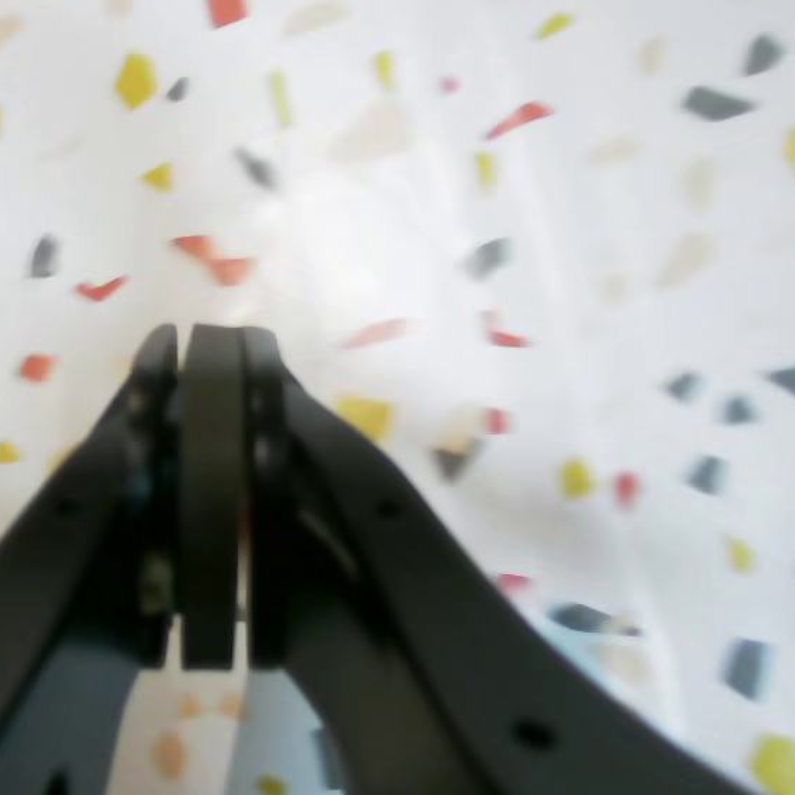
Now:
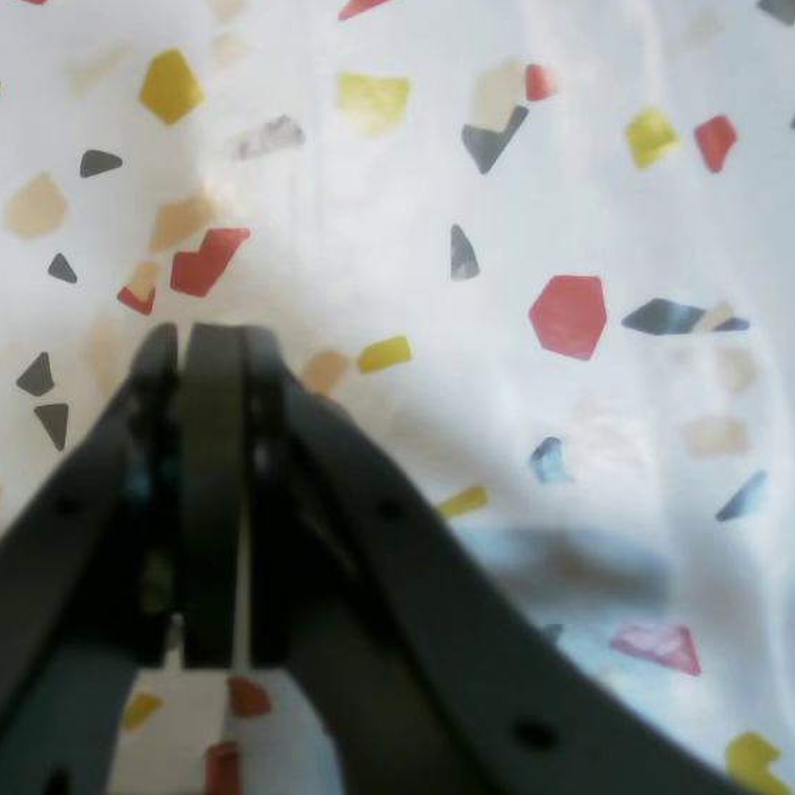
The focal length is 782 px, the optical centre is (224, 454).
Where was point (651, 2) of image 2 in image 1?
[586, 371]
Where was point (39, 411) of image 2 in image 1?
hidden
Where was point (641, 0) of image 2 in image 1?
[579, 369]
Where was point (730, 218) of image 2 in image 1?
[643, 544]
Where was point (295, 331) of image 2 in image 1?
hidden
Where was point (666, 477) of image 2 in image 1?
hidden
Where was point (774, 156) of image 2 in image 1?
[678, 500]
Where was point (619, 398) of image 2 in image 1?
hidden
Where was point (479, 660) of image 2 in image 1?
on the gripper
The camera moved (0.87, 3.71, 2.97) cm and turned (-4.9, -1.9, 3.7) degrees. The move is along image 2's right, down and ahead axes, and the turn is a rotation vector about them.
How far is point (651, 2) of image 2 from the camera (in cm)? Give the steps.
Same point in image 1: (586, 371)
Lens distortion: small
With the camera's turn undone = (586, 371) rotated by (4.9, 1.9, -3.7) degrees = (615, 276)
Shift in y = 276 − 2 = 274 px
Pixels from centre = 276 − 454 = -178 px
Depth = (focal length × move down − pixels from centre × move ahead) ÷ shift = (782 × 3.71 − (-178) × 2.97) ÷ 274 = (2901.22 − (-528.66)) ÷ 274 = 3429.88 ÷ 274 = 12.5 cm
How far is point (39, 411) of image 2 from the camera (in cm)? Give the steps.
Same point in image 1: hidden, so can't triangulate
Depth ≈ 15.7 cm
